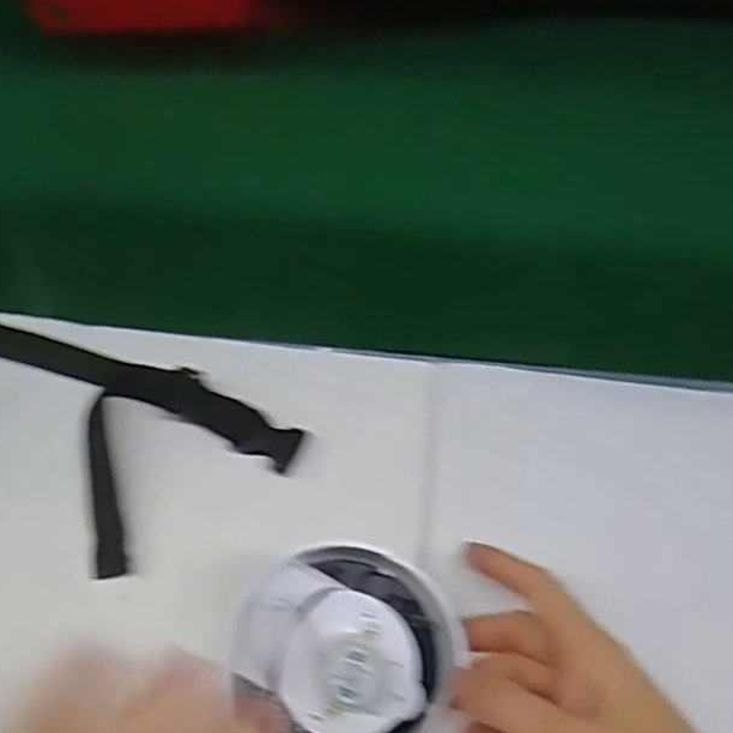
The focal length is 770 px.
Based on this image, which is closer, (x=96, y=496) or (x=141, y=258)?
(x=96, y=496)

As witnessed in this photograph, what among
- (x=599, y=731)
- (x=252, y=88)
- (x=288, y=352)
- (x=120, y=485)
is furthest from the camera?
(x=252, y=88)

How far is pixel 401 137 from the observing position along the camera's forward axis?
33.64 inches

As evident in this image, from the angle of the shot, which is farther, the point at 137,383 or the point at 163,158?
the point at 163,158

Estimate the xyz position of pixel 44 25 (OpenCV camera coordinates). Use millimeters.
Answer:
(-289, -304, 668)

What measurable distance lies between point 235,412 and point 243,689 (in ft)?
0.536

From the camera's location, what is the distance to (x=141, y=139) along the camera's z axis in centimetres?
77.2

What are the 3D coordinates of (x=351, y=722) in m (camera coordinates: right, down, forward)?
(-0.008, 0.158, 0.338)

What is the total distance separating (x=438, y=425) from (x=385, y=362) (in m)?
0.054

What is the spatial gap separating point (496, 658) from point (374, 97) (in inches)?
24.53

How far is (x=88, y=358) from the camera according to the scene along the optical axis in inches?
18.00

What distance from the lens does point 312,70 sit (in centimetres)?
80.8

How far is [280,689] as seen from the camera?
333mm

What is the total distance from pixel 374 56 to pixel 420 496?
1.776ft

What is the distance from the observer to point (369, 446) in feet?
1.517

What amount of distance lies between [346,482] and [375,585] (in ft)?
0.265

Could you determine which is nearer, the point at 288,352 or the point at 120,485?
the point at 120,485

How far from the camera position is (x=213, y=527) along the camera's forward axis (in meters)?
0.424

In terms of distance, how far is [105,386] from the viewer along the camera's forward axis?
44.9 cm

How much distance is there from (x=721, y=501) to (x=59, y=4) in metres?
0.657

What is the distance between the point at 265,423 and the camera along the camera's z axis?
457 millimetres

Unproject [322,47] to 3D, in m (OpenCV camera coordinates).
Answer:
(-0.050, -0.323, 0.802)

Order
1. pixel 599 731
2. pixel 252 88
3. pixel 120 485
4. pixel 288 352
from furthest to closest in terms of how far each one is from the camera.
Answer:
pixel 252 88
pixel 288 352
pixel 120 485
pixel 599 731
